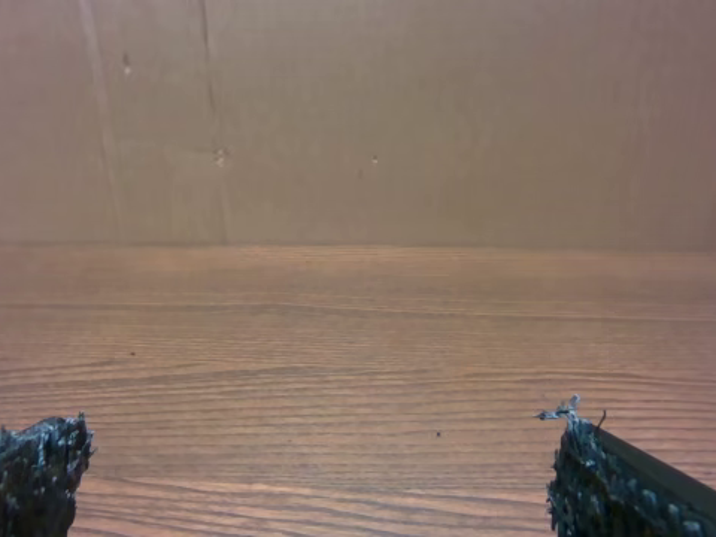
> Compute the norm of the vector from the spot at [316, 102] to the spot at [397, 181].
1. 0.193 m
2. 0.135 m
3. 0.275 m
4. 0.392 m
2.
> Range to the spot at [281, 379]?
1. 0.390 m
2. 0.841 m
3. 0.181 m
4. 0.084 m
1.
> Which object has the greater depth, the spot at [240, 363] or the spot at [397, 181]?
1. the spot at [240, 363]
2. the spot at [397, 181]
2.
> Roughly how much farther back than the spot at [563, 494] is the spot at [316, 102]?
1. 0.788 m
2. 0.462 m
2.
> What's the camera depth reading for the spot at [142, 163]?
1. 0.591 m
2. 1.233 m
1.
